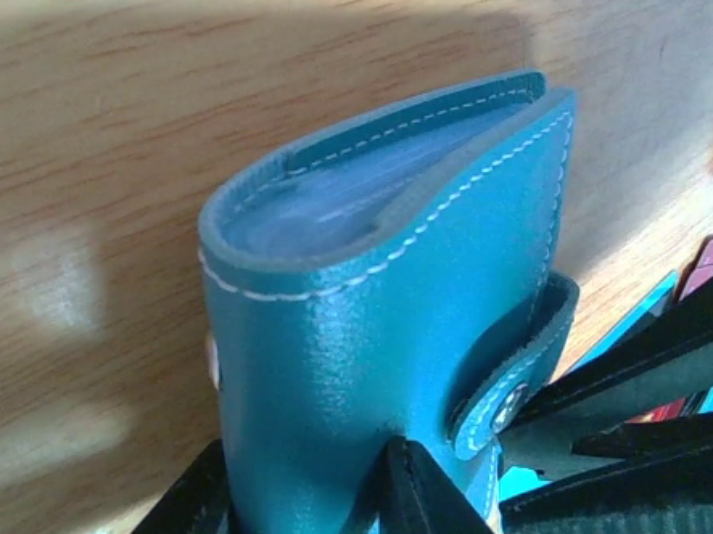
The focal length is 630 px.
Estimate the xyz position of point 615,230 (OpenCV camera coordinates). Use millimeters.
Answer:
(64, -9, 161)

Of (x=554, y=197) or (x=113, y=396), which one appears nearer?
(x=113, y=396)

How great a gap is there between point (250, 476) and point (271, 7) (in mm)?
55

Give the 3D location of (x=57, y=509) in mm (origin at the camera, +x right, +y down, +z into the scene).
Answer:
(-40, 32, 82)

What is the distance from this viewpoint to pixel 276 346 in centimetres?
6.2

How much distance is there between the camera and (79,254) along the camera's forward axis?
0.226 ft

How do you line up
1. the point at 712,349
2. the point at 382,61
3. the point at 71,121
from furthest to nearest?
the point at 712,349 → the point at 382,61 → the point at 71,121

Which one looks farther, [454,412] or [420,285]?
[454,412]

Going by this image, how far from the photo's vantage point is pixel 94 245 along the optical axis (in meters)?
0.07

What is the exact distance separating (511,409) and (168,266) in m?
0.07

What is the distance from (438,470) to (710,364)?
6.3 cm

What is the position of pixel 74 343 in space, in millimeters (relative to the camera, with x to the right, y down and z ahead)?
(-34, 9, 73)

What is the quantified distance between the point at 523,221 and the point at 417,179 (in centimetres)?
3.0

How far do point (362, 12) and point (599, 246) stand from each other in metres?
0.10

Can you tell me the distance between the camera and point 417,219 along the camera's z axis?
69 millimetres

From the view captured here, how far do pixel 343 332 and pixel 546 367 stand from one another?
73 millimetres

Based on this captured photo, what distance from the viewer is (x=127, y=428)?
3.32 inches

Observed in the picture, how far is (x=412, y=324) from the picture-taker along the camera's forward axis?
3.06 inches

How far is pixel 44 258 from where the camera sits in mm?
66

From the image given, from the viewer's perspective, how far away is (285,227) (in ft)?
0.22

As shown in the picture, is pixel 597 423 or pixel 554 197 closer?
pixel 554 197

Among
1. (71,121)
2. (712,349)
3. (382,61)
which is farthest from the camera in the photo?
(712,349)

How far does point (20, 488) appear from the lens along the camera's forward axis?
77 millimetres
